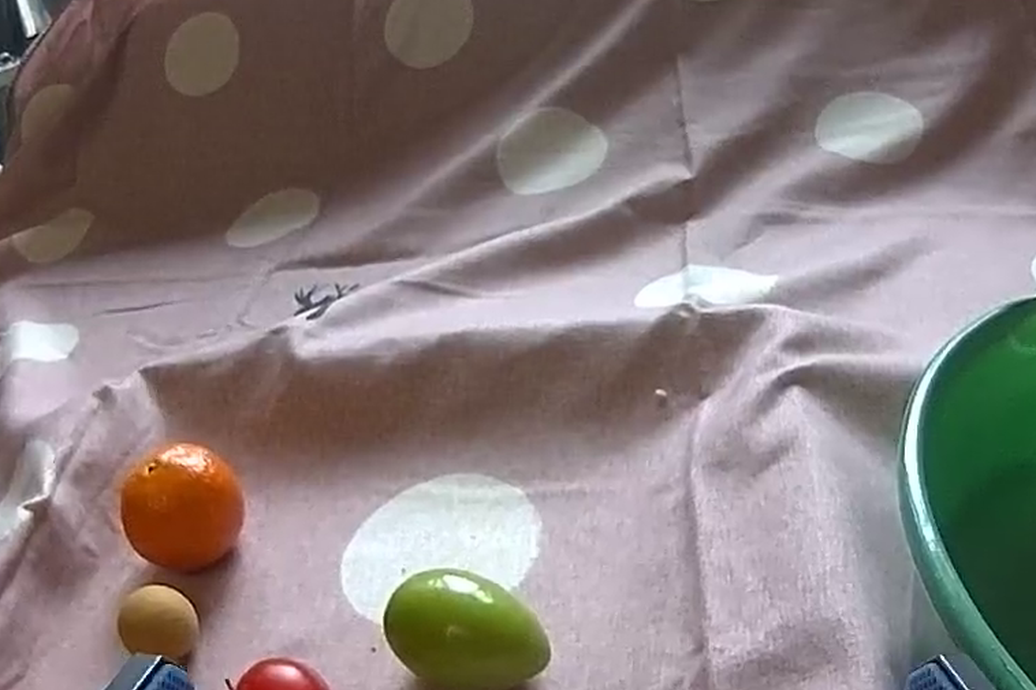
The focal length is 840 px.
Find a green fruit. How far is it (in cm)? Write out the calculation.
Location: (457, 629)
Opposite edges: (402, 582), (522, 683)
Apparent size = sqrt((522 - 402)^2 + (683 - 582)^2) = 157 px
Physical size: about 4.3 cm
Depth = focal length * physical size / apparent size = 840 * 4.3 / 157 = 23.0 cm
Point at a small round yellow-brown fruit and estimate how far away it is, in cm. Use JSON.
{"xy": [160, 623], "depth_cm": 24.1}
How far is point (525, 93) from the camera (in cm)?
53.1
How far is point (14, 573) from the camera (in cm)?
25.7
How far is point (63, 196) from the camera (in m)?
0.591
